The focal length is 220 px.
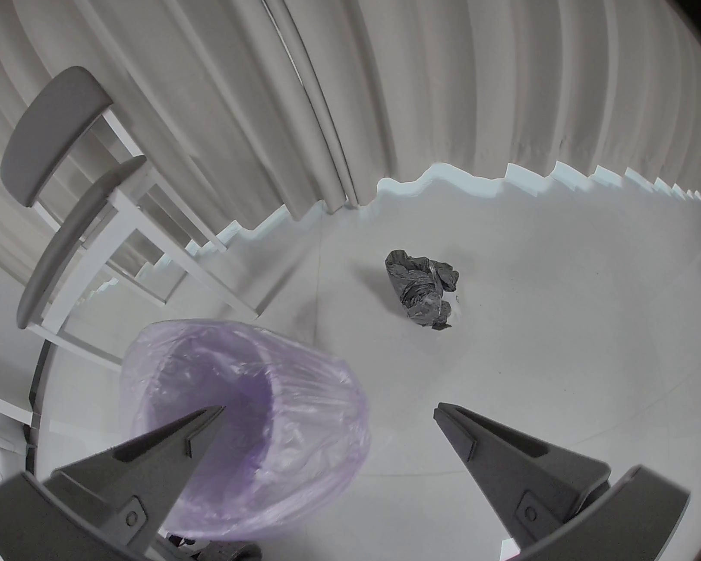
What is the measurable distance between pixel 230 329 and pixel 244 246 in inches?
23.49

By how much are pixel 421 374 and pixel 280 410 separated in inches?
11.30

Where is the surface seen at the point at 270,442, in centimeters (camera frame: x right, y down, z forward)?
(-6.8, 14.3, 16.0)

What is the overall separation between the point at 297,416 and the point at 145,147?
0.84 m

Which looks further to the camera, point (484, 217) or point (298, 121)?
point (484, 217)

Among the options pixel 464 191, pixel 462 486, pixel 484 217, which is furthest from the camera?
pixel 464 191

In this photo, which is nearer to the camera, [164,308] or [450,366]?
[450,366]

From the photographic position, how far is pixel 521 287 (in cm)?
42.0

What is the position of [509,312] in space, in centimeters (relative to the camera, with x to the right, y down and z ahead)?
(32.1, 5.9, 39.9)

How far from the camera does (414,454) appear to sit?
305 millimetres

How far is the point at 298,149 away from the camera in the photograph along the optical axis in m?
0.58

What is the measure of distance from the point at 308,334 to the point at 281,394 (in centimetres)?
30.2

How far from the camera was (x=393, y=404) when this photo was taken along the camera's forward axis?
363 mm

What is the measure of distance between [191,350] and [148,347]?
0.07 m

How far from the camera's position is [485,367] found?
0.36 m

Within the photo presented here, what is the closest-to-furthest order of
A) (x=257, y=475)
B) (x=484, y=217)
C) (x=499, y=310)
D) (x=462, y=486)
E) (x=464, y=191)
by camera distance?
(x=257, y=475), (x=462, y=486), (x=499, y=310), (x=484, y=217), (x=464, y=191)

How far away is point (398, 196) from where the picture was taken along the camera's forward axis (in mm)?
674

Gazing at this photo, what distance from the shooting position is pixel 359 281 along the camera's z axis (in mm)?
530

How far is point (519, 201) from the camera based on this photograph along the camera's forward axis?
1.796 ft

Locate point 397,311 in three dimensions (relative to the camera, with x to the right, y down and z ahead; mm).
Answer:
(100, 64, 464)

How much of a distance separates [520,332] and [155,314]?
1139 mm

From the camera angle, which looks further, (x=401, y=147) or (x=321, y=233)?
(x=321, y=233)

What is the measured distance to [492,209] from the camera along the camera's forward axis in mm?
555
